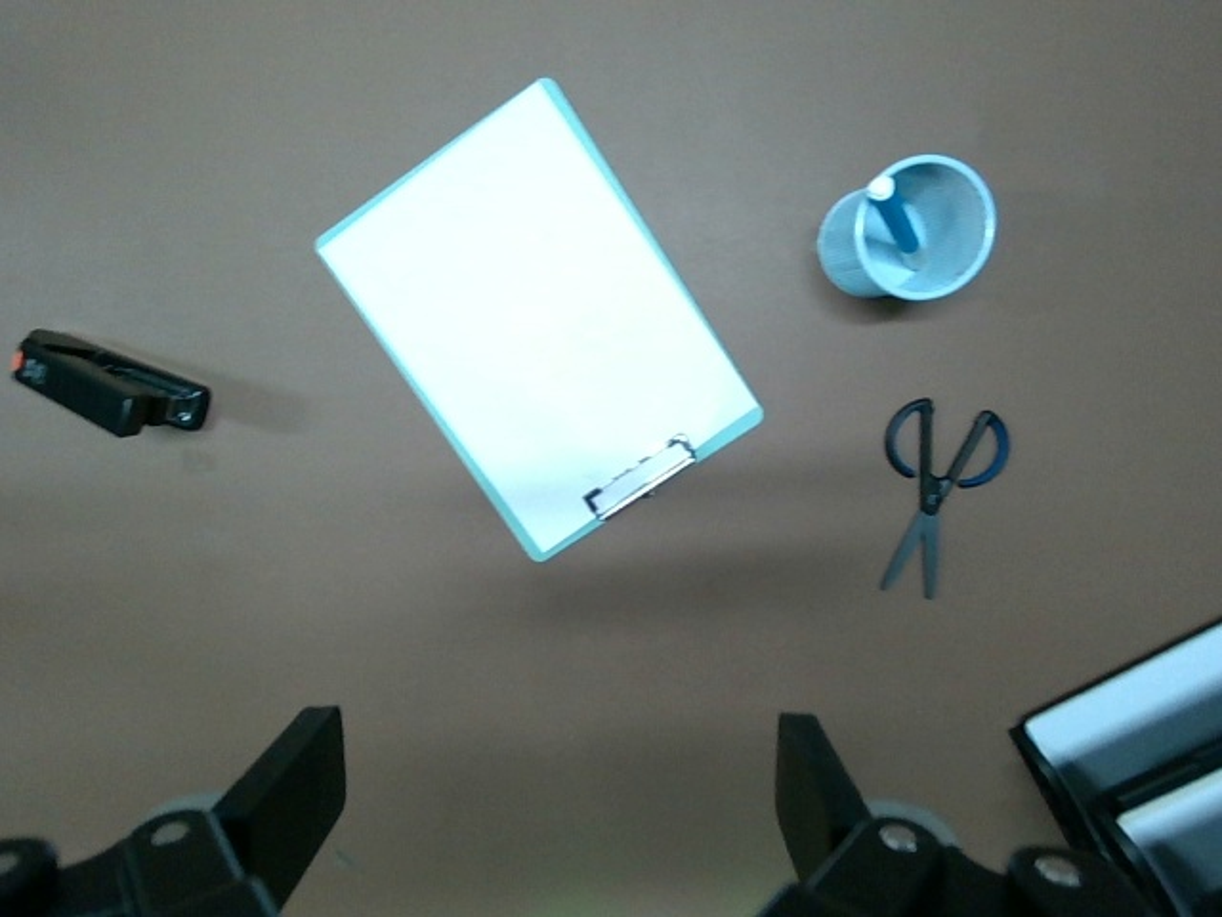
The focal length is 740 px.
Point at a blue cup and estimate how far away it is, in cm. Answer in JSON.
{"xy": [930, 201], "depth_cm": 51.6}
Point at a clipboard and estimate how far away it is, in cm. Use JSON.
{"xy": [506, 272], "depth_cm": 57.2}
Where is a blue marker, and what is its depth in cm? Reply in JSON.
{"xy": [881, 191], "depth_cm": 44.8}
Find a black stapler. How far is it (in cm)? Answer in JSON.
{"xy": [121, 392], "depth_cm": 50.8}
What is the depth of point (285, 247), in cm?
57.3
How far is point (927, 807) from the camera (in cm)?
63.9
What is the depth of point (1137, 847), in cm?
50.2
